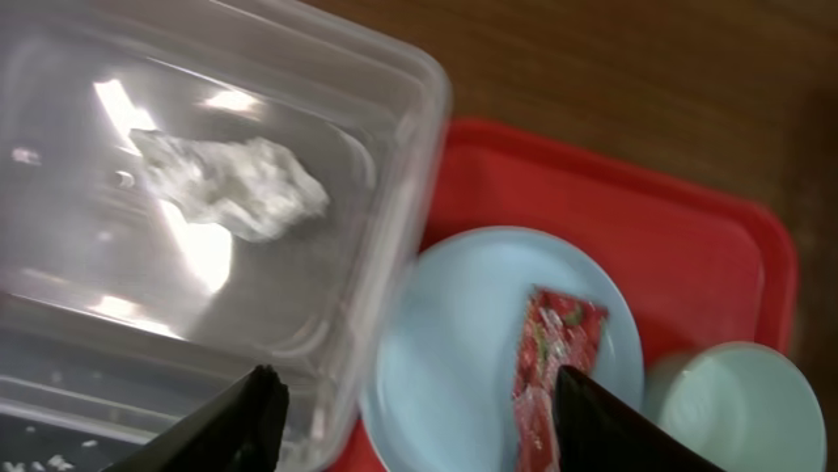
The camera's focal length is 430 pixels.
Prompt: Does the TCP fall short of the pale blue plate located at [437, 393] after 5.5 centimetres along its heading? (Y/N)
Response: Y.

Prompt: How far off are the gripper fingertips from the red tray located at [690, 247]? (Unit: cm) A rough figure will do. Say it as you would aloud.
Response: Thirty centimetres.

Prompt: how much do we translate the arm in the plane at right angles to the fingers to target the pale blue plate
(Unit: cm) A rough figure will do. Say it as you would aloud.
Response: Right: one centimetre, down: fourteen centimetres.

